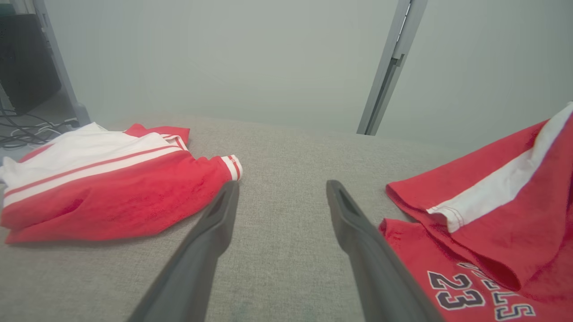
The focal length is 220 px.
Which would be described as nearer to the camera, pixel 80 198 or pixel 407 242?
pixel 80 198

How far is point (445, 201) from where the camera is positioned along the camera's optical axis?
0.756 ft

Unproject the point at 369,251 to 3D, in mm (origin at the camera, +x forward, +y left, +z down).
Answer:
(68, -25, 25)

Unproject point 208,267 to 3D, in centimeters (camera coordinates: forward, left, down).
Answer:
(7.1, 2.6, 3.2)

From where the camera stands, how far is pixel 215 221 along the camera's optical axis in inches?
3.13

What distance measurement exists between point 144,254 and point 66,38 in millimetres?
768

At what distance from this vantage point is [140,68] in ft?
2.061

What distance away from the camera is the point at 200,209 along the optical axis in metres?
0.208

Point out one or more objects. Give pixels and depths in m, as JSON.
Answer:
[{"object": "red garment", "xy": [515, 224], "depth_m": 0.198}, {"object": "grey post", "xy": [389, 66], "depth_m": 0.643}]

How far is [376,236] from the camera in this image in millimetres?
73

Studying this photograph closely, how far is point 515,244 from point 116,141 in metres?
0.414

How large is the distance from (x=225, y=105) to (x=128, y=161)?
0.523 m

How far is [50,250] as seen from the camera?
17.1 cm

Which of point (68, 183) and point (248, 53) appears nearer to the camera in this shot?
point (68, 183)

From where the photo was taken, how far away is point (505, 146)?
241 millimetres

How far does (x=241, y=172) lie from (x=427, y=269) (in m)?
0.198

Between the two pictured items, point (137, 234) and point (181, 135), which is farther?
point (181, 135)

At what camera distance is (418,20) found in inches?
22.69
